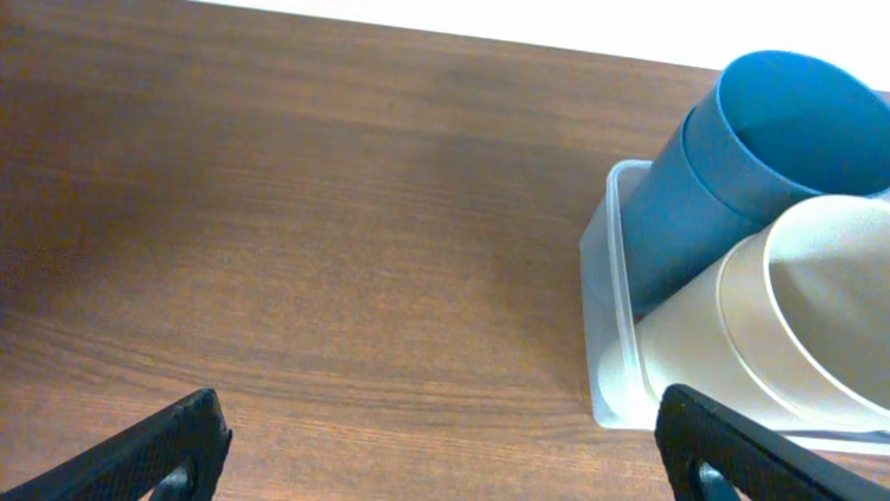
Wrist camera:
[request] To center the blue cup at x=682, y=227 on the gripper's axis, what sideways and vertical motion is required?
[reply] 13.6cm right, then 2.9cm down
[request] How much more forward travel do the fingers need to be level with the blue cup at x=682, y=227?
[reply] about 16.7cm
